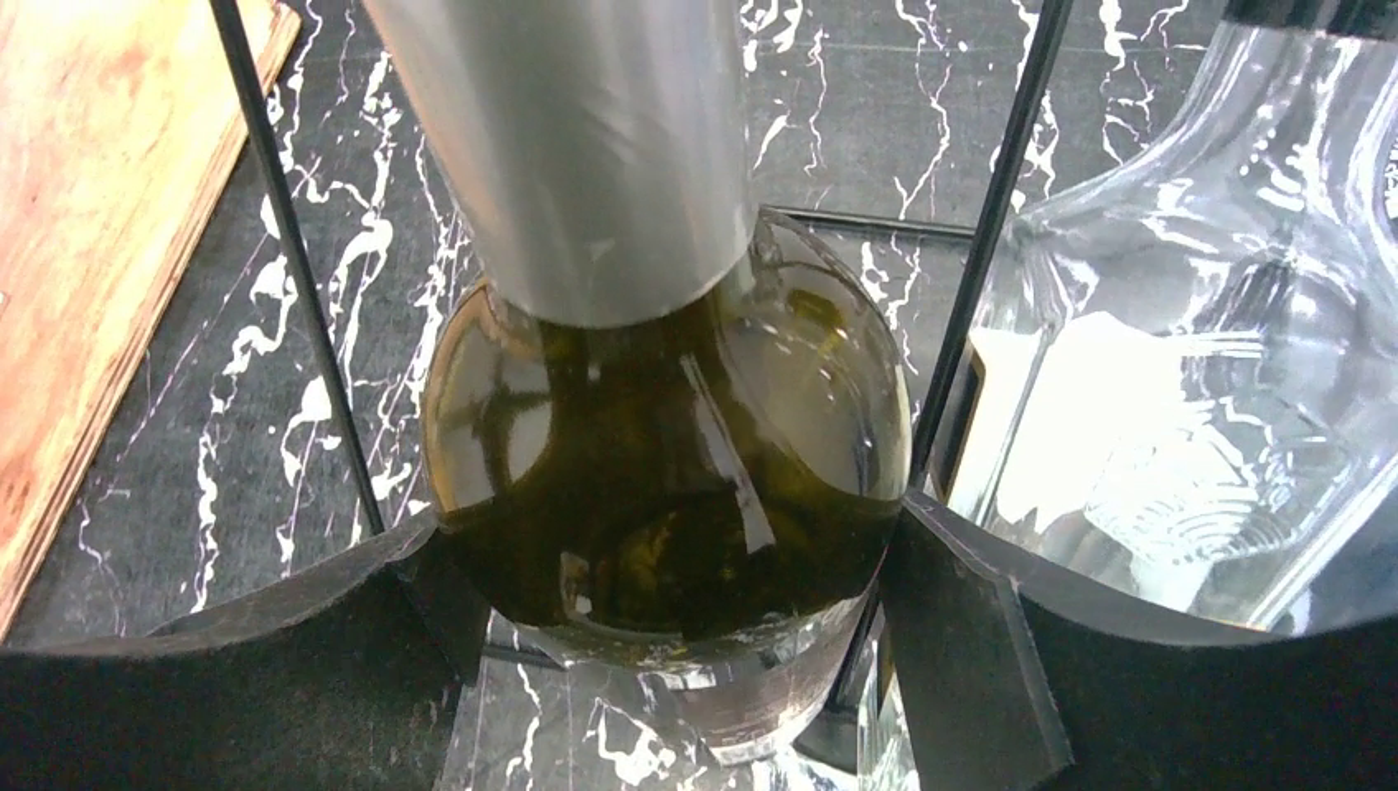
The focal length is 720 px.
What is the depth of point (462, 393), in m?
0.092
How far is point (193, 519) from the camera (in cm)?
30.1
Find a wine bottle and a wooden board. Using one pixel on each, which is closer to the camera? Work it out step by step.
Wine bottle: at (666, 394), depth ~ 8.3 cm
Wooden board: at (124, 132), depth ~ 32.2 cm
Depths: 8.3 < 32.2
Answer: wine bottle
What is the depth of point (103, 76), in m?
0.328
